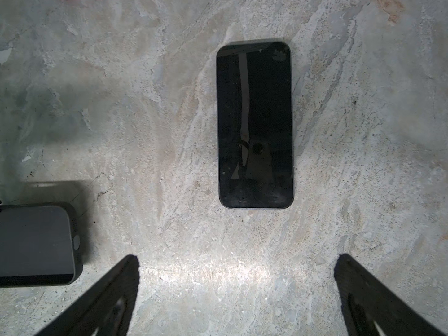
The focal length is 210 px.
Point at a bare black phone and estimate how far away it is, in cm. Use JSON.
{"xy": [254, 125], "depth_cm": 19.7}
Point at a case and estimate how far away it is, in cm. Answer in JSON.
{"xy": [16, 247], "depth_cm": 22.2}
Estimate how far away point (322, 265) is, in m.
0.196
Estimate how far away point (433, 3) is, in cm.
19.4
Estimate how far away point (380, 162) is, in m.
0.194
